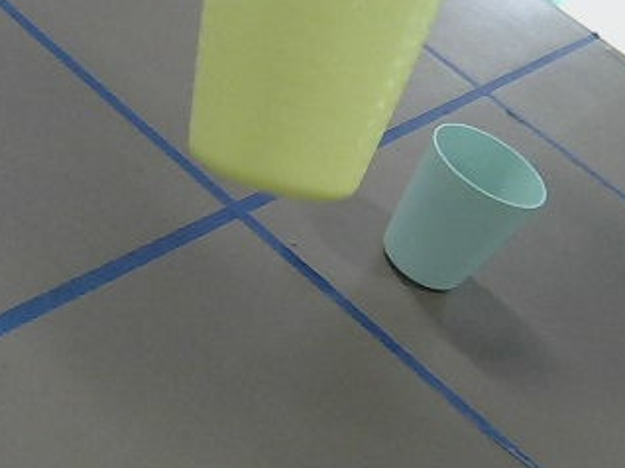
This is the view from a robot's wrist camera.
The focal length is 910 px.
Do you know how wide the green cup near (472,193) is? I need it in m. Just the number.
0.064
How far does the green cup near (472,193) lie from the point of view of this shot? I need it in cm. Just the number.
51.5
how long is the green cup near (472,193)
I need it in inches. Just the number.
4.0
